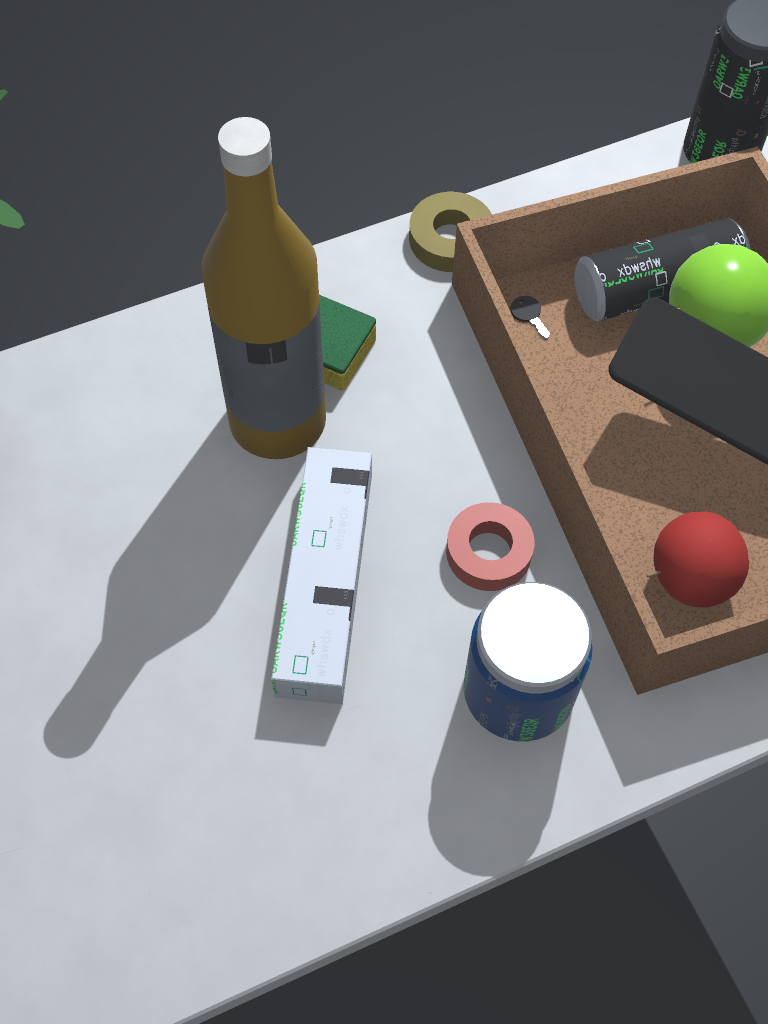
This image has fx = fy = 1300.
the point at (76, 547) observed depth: 95.9 centimeters.
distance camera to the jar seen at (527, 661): 80.8 centimeters.
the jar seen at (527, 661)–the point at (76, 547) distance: 35.7 centimeters.
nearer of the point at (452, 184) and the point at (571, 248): The point at (571, 248).
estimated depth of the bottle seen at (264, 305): 83.0 centimeters.
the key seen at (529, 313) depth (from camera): 105.7 centimeters.
